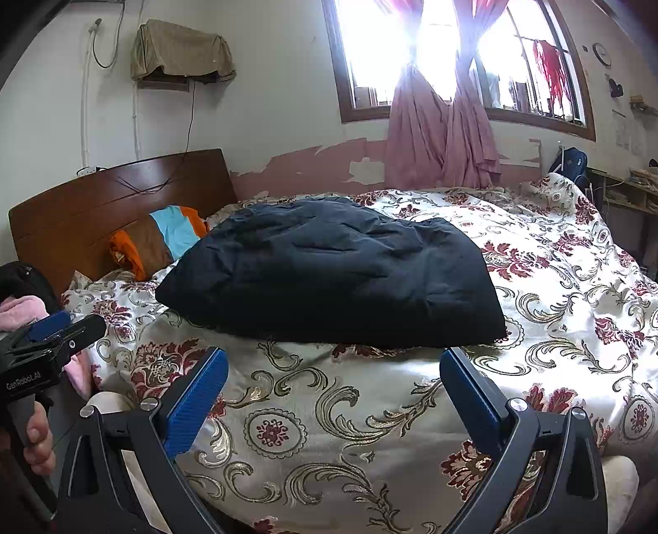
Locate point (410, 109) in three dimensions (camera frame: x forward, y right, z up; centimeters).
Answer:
(119.1, 44.5, 88.5)

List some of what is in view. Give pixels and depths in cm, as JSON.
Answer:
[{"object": "floral bedspread", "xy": [321, 420], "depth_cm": 23.9}, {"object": "dark navy padded garment", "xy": [330, 283], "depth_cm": 32.1}]

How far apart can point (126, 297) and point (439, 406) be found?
2.860 ft

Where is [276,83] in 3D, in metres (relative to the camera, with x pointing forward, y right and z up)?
(1.386, -0.356, 1.239)

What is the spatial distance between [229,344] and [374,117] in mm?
1458

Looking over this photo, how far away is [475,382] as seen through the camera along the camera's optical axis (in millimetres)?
72

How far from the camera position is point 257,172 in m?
1.704

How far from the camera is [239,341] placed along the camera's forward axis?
1.219 feet

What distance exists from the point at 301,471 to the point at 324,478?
26 mm

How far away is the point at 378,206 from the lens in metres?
1.141

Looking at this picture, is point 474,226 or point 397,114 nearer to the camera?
point 474,226

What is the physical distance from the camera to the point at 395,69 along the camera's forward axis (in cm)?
119.0

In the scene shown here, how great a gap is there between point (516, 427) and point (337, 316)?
0.899ft

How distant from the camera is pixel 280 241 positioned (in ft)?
1.277

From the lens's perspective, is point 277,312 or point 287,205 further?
point 287,205

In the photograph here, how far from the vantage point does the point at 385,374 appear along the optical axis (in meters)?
0.255

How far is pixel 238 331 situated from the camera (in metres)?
0.376

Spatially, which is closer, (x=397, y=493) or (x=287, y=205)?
(x=397, y=493)
